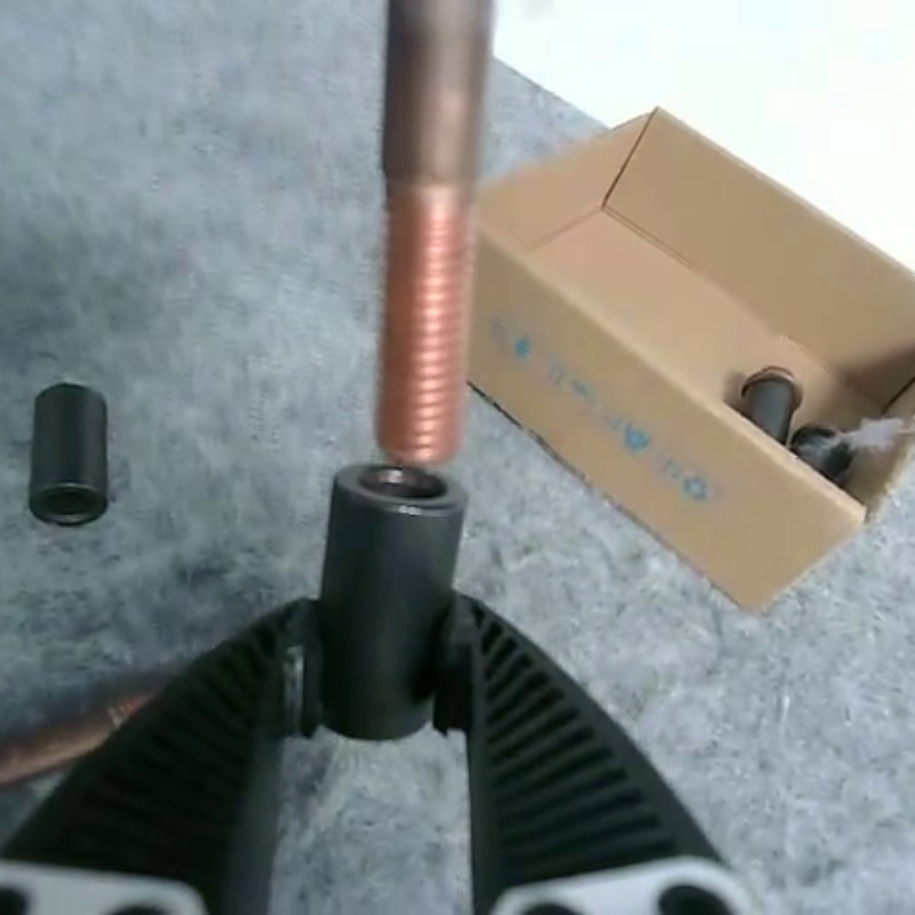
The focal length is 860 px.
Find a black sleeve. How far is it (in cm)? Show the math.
Pixel: (387, 574)
Endpoints: (321, 594), (447, 611)
Apparent size = sqrt((447 - 321)^2 + (611 - 594)^2) = 127 px
True size: about 1.8 cm
Depth = focal length * true size / apparent size = 860 * 1.8 / 127 = 12.2 cm
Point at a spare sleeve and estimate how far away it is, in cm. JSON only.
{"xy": [69, 456], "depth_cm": 21.1}
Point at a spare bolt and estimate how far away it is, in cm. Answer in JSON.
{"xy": [4, 772], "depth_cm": 16.7}
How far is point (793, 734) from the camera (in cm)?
23.4
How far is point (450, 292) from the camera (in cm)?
8.3
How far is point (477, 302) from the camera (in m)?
0.268
